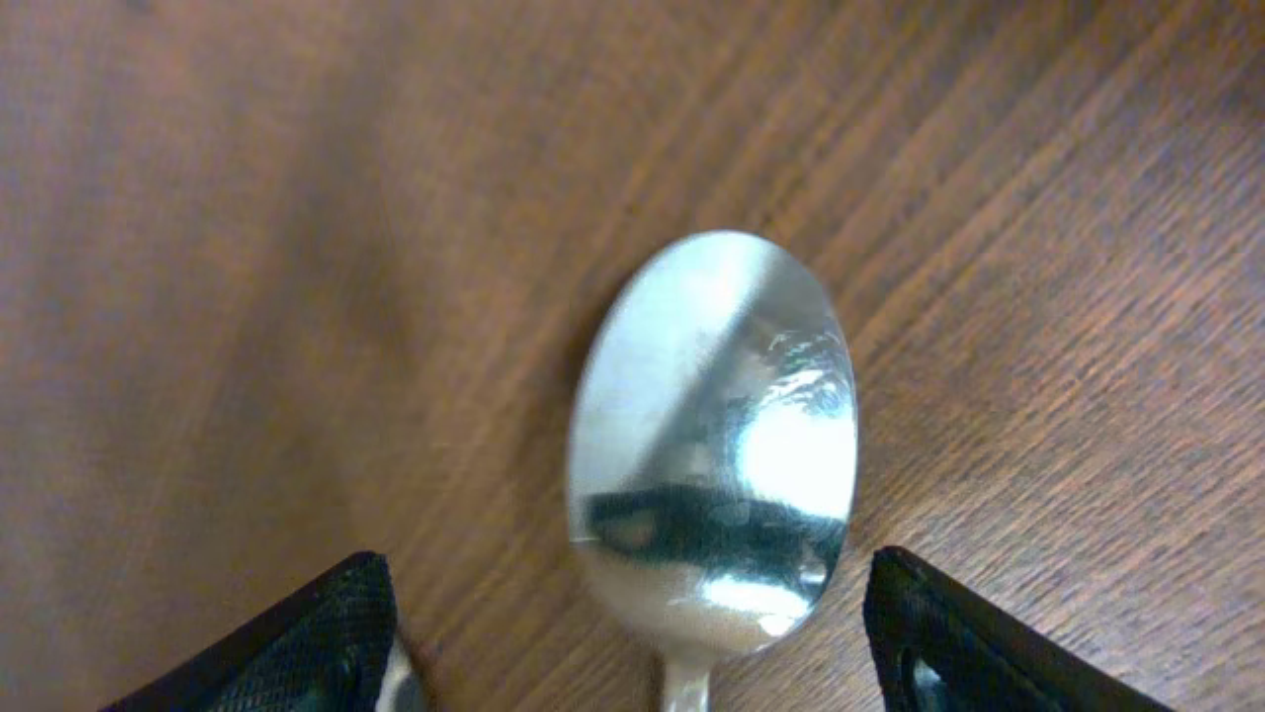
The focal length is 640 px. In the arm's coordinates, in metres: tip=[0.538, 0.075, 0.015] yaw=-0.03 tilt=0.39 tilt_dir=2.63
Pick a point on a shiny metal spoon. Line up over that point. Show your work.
Shiny metal spoon: pixel (714, 422)
Where the gripper would land: (639, 565)
Gap right in the picture ≈ 0.010 m
Gap up in the picture ≈ 0.024 m
Picture right, in the arm's axes = (cos(yaw), sin(yaw)) = (cos(-0.03), sin(-0.03)) = (1.000, -0.030)
Picture up, in the arm's axes = (-sin(yaw), cos(yaw)) = (0.030, 1.000)
Move = gap right × picture right + gap up × picture up = 0.010 × (1.000, -0.030) + 0.024 × (0.030, 1.000) = (0.011, 0.024) m
Target = tip + move = (0.538, 0.075) + (0.011, 0.024) = (0.549, 0.099) m
Length of the move = √(0.011² + 0.024²) = 0.026 m
Lined up to begin with (within 0.02 m)? 0.026 ≥ 0.02, so no
